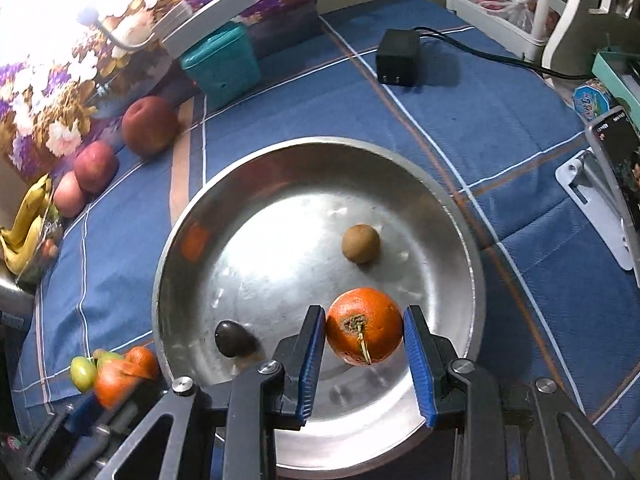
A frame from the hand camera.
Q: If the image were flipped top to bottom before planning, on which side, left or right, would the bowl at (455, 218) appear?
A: right
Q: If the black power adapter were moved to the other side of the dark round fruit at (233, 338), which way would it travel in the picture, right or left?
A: left
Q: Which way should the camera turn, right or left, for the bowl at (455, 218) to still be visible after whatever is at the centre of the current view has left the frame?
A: right
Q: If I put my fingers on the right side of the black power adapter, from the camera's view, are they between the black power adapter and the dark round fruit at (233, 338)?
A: no
